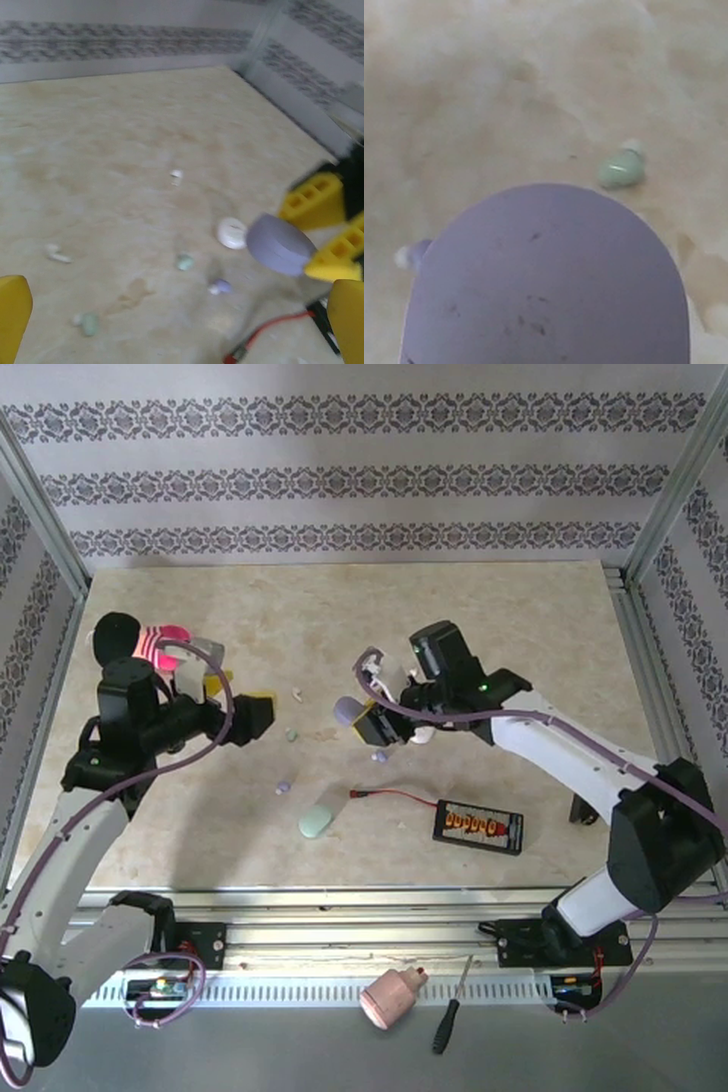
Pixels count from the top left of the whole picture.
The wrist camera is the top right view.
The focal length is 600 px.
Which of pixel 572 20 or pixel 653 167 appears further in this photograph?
pixel 572 20

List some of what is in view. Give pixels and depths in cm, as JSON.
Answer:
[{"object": "pale green earbud", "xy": [620, 169], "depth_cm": 28.5}]

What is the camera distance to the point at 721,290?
0.861ft

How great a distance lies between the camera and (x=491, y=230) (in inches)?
3.22

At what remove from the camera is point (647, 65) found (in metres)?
0.32

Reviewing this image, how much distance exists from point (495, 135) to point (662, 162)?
8.9 cm

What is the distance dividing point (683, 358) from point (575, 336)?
0.01m

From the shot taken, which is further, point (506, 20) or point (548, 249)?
point (506, 20)

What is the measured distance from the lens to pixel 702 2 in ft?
1.09

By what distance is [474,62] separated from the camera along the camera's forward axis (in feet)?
1.14

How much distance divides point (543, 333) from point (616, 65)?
0.872ft

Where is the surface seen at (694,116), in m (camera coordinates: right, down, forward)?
(0.073, -0.032, 0.303)

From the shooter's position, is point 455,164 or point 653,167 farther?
point 455,164

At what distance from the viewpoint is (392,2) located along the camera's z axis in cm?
38.5

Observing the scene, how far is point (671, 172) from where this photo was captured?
292 mm

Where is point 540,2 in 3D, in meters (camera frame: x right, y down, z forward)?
(-0.003, -0.104, 0.358)

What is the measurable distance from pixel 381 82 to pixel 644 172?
166mm

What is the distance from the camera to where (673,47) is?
0.32 meters
